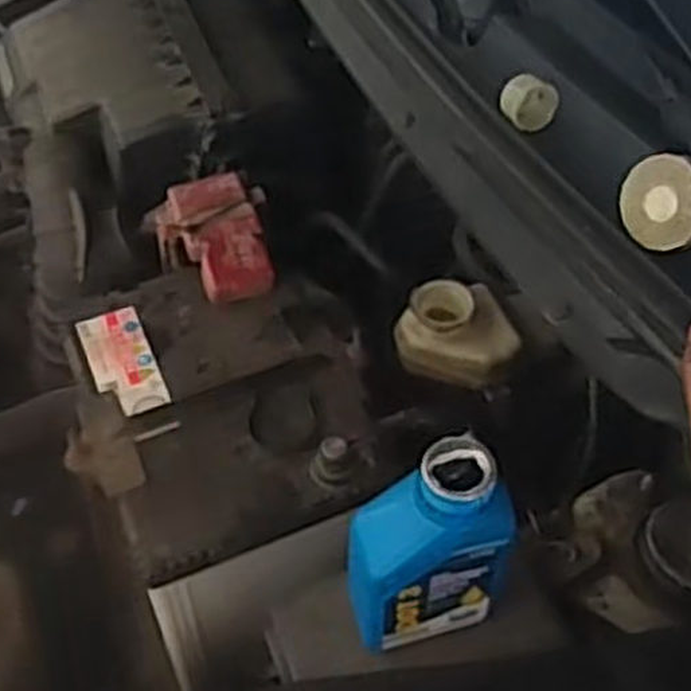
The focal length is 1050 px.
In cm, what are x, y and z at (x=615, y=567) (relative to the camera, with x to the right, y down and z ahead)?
(16.6, 13.6, 65.6)

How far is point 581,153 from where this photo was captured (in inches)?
25.24

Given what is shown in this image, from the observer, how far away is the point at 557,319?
699mm

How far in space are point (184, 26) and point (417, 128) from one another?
235 millimetres

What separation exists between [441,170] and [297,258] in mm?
229

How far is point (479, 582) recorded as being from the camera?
1.818 feet

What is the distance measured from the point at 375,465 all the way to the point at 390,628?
0.381ft

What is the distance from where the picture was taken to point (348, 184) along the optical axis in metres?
0.92

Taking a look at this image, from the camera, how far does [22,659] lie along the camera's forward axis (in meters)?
0.76

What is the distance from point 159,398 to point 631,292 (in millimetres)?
311

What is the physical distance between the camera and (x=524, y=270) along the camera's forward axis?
0.71 m

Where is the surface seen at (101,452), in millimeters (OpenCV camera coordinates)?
(-151, 65, 674)

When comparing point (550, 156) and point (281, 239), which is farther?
point (281, 239)

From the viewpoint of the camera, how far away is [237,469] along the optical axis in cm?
66.5

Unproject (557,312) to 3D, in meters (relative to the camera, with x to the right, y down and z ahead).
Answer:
(0.142, -0.023, 0.697)

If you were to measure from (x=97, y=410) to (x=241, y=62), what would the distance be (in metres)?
0.31

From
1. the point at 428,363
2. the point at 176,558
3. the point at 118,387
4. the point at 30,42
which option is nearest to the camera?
the point at 176,558

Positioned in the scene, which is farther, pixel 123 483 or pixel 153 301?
pixel 153 301

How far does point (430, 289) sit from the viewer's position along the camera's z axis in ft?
2.55

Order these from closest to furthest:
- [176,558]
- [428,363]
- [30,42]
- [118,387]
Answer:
[176,558] → [118,387] → [428,363] → [30,42]

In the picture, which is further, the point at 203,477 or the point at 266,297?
the point at 266,297

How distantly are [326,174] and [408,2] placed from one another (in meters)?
0.19

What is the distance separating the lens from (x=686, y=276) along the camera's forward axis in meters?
0.59
